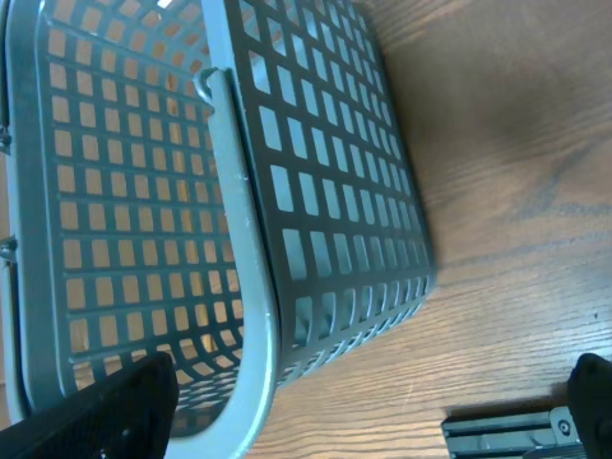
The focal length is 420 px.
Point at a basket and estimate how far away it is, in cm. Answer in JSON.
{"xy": [200, 284], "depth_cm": 39.0}
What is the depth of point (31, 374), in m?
0.252
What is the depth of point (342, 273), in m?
0.227
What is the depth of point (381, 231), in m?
0.300
